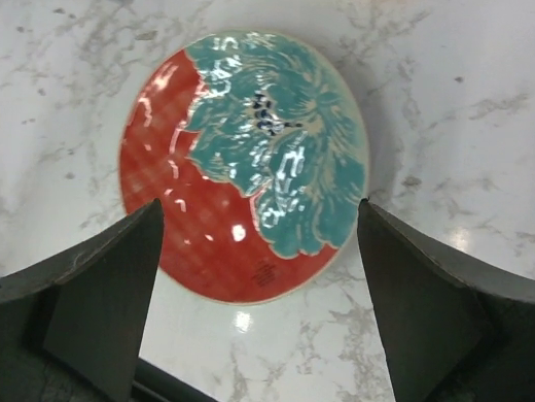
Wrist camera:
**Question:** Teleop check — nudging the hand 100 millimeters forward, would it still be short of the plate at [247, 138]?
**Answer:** yes

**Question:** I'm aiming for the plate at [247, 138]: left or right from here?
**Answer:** left

